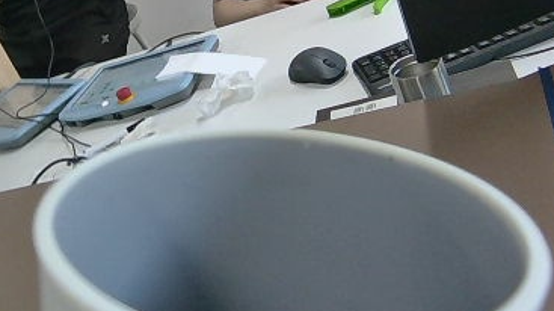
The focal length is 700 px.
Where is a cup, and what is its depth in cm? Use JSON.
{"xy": [255, 280], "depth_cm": 15.4}
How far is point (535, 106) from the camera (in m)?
0.628
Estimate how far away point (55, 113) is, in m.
1.411
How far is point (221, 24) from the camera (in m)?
1.760
